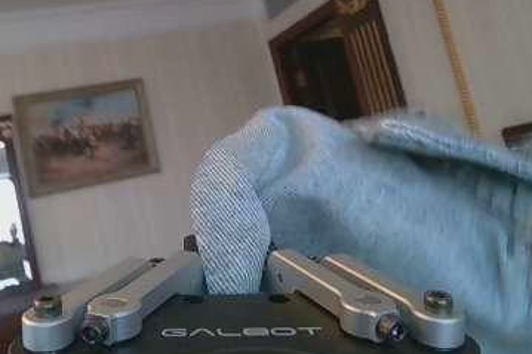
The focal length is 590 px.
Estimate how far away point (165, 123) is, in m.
3.720
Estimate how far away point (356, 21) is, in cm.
311.6
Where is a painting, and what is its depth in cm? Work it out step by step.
Location: (85, 135)
Opposite edges: (16, 148), (150, 124)
Size in pixels = √((150 − 16)² + (148 − 124)²) = 136 px
Real size ≈ 81.8 cm
Distance from the camera = focal length × real size ÷ size in pixels = 590 × 81.8 ÷ 136 = 354.9 cm
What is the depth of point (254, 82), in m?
3.995
